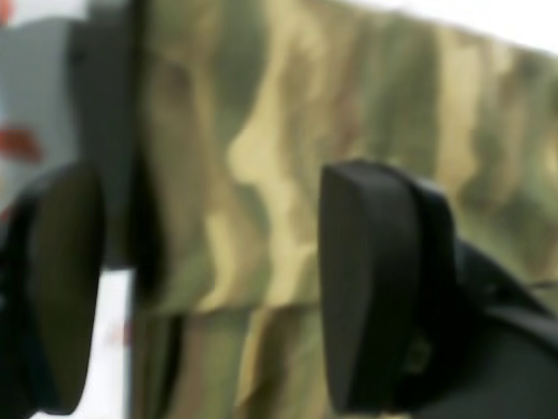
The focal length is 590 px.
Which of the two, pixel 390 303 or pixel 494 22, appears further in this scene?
pixel 494 22

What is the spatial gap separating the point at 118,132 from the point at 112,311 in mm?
51

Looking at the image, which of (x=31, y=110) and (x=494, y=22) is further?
(x=494, y=22)

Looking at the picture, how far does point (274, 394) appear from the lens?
0.634 feet

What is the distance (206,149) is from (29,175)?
4.8 cm

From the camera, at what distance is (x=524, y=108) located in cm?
23.3

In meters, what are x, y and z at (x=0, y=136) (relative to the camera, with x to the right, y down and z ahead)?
(-0.068, -0.018, 0.139)

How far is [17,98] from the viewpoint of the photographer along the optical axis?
141 millimetres

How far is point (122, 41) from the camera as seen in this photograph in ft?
0.506

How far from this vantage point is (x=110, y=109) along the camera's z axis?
0.154 meters

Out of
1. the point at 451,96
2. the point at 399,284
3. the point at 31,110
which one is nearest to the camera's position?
the point at 399,284

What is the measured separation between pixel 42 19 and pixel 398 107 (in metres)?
0.106

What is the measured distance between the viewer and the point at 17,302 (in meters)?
0.084

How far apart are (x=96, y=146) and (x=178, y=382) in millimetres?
75

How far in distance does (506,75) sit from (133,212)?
14.9 centimetres

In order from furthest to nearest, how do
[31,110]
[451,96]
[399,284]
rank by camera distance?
[451,96]
[31,110]
[399,284]

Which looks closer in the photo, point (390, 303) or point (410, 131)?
point (390, 303)

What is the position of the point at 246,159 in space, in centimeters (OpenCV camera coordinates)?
(-1.0, -1.4, 17.0)

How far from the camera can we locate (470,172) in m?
0.206

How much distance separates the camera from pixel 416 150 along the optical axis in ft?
0.633

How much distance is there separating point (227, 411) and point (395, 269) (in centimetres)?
11.9

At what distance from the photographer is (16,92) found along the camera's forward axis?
140mm

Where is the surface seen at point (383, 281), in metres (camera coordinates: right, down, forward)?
(0.015, 0.011, 0.086)
